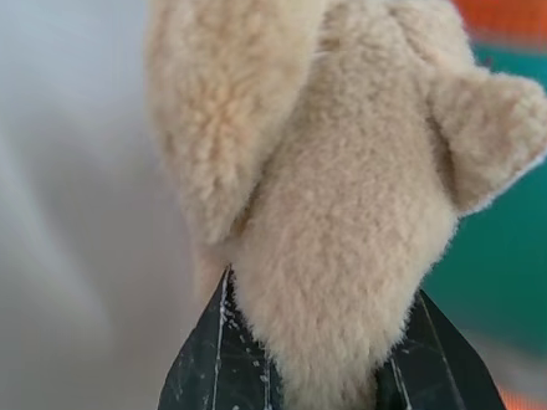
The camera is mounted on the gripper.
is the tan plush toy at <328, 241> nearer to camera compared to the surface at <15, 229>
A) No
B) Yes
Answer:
B
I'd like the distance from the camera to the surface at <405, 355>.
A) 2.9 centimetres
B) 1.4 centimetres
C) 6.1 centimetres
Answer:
C
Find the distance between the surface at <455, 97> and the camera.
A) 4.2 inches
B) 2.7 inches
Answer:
B
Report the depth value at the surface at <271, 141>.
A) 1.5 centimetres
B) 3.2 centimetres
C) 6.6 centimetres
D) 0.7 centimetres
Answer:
C
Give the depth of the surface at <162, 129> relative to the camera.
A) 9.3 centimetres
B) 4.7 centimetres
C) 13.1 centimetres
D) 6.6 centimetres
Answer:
D
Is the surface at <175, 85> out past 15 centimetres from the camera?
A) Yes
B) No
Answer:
B
